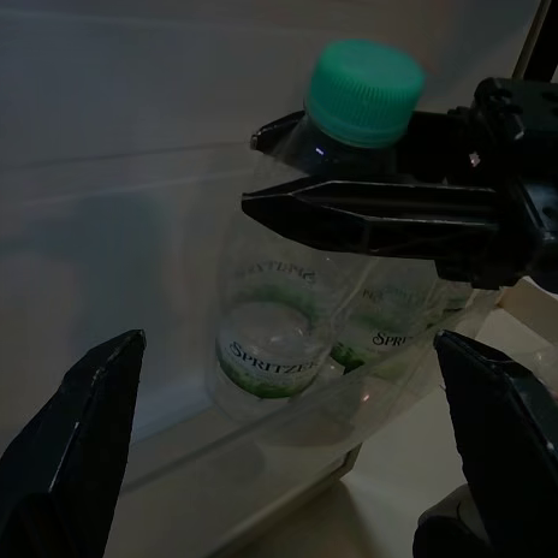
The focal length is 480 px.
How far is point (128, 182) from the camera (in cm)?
24.7
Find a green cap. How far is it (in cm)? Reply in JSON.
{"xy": [367, 83], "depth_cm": 12.3}
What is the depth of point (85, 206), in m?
0.239
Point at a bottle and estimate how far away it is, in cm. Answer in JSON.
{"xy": [286, 291], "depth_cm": 18.1}
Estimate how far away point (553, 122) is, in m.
0.136
